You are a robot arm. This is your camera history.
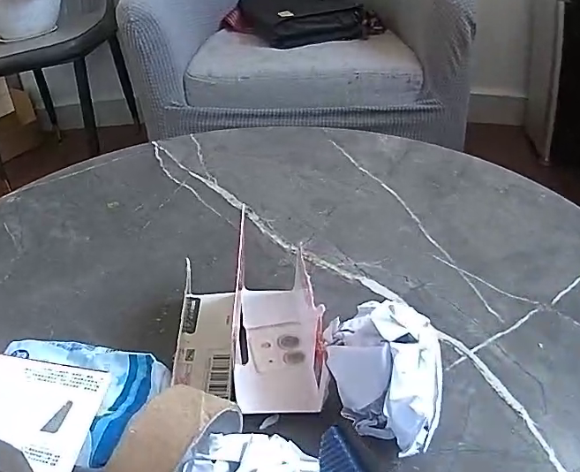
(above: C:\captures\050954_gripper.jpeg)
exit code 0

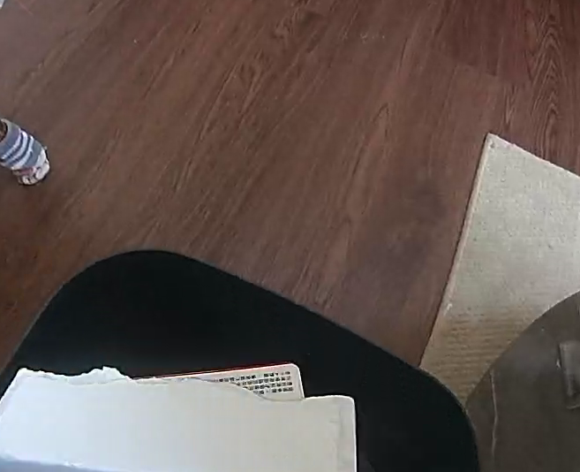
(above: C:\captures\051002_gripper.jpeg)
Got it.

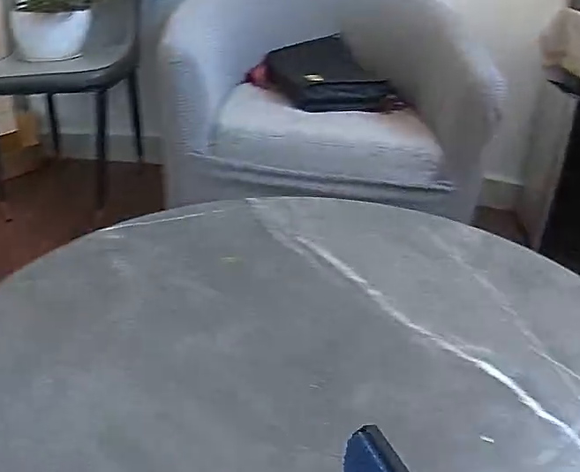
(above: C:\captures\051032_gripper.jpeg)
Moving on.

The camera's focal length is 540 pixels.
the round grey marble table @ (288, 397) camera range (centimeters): 24.7
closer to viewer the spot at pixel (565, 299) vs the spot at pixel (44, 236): spot at pixel (565, 299)
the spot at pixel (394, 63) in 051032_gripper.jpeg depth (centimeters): 130.1
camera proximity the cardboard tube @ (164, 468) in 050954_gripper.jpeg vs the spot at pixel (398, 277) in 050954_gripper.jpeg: cardboard tube @ (164, 468) in 050954_gripper.jpeg
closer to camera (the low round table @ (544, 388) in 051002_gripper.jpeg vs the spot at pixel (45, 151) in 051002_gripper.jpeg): low round table @ (544, 388) in 051002_gripper.jpeg
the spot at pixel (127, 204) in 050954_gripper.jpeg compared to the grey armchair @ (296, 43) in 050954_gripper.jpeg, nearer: spot at pixel (127, 204) in 050954_gripper.jpeg
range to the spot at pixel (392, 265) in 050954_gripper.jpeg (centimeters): 27.2
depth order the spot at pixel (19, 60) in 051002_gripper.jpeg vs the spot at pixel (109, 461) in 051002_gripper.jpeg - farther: spot at pixel (19, 60) in 051002_gripper.jpeg
